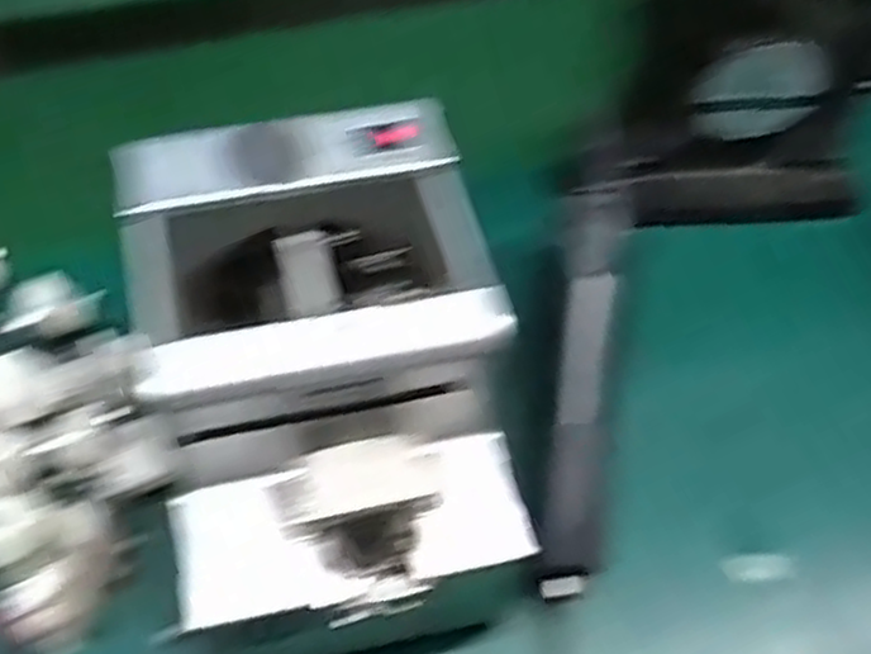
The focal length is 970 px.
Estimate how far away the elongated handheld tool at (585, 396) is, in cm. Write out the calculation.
Edges: (609, 134), (561, 599)
Real span across the line of sight: about 21.3 cm
Span in the image = sqrt((609 - 561)^2 + (599 - 134)^2) = 467 px
Depth = focal length * real span / span in the image = 970 * 21.3 / 467 = 44.2 cm
